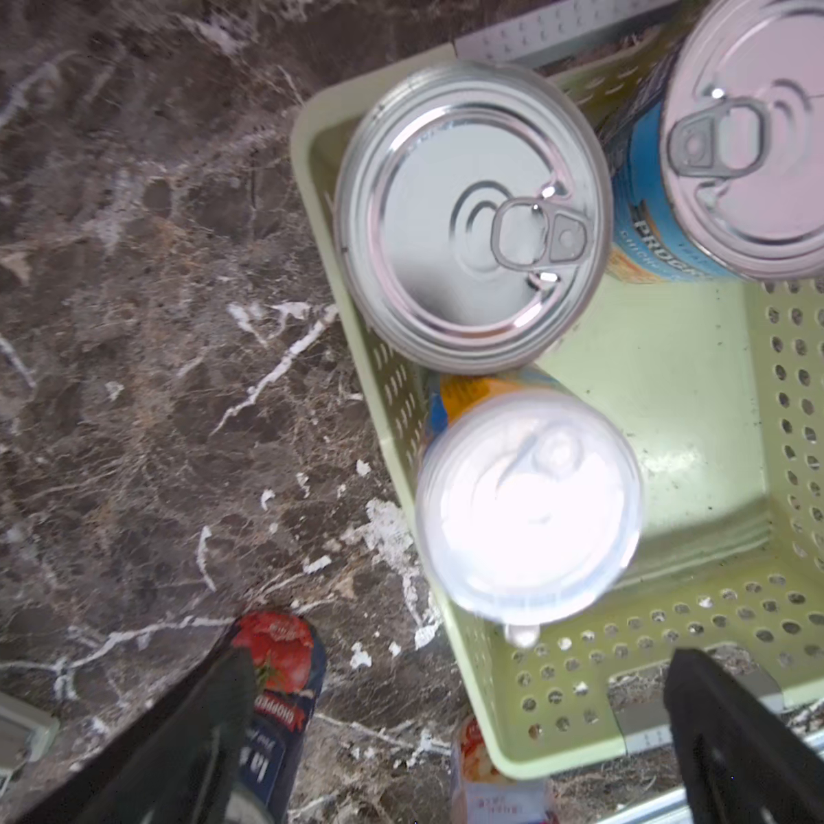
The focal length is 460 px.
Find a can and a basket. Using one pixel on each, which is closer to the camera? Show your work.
Can: pixel (475, 176), depth ~ 13.5 cm
Basket: pixel (745, 382), depth ~ 27.0 cm
Compare the depths: 13.5 < 27.0
Answer: can
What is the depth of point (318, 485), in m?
0.279
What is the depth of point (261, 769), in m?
0.212
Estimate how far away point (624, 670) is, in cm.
26.2
